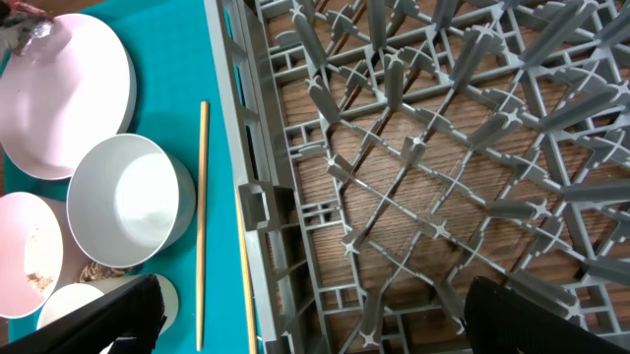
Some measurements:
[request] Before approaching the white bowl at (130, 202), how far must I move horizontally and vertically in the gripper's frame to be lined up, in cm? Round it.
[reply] Left 19 centimeters / down 9 centimeters.
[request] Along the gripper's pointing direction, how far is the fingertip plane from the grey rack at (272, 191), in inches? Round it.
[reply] Approx. 5 inches.
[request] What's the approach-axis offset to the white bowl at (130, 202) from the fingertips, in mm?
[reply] Approx. 214 millimeters.
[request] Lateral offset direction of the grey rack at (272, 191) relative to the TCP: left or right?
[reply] Left.
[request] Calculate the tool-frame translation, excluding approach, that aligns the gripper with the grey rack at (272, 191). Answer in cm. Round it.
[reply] Left 3 centimeters / down 4 centimeters.
